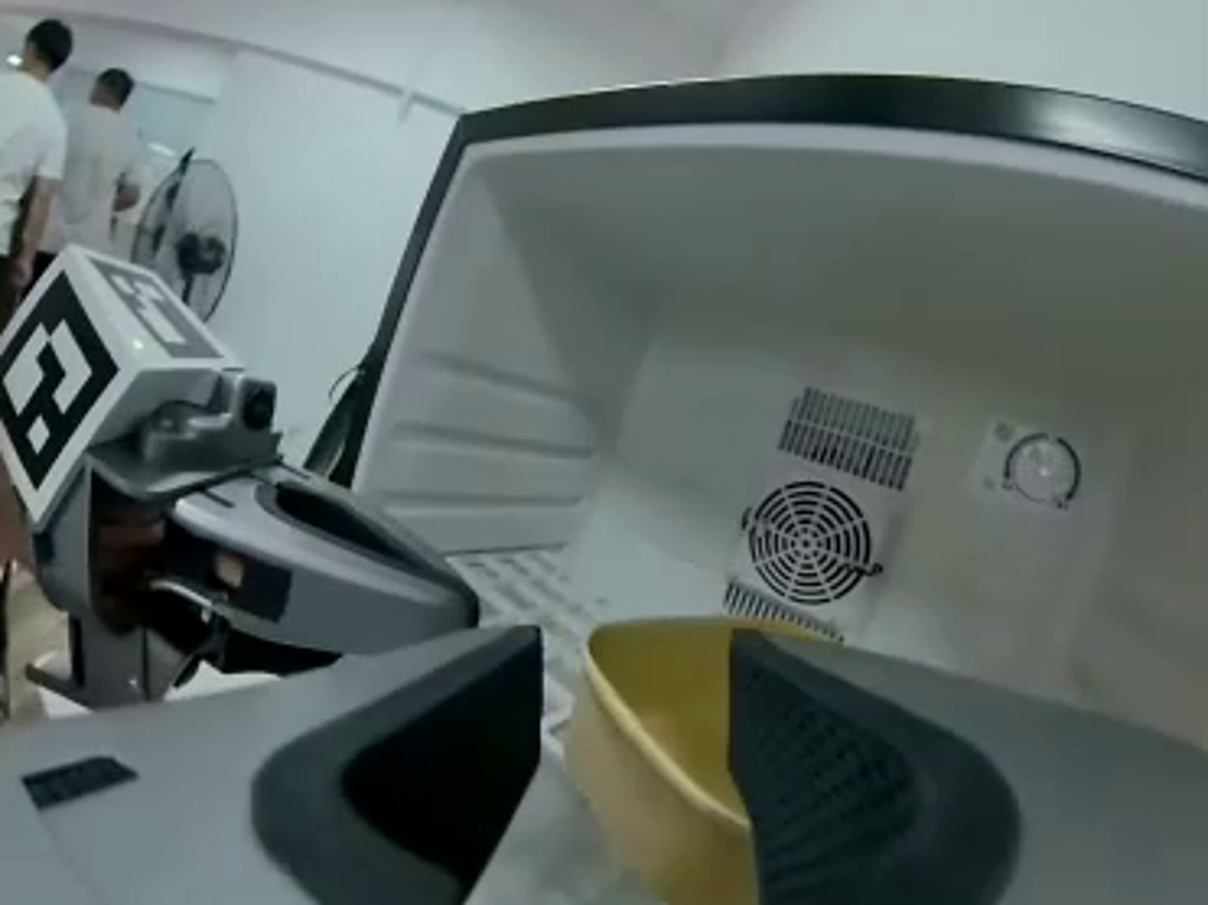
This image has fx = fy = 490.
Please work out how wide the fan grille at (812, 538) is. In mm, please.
83 mm

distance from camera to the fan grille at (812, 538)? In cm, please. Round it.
30 cm

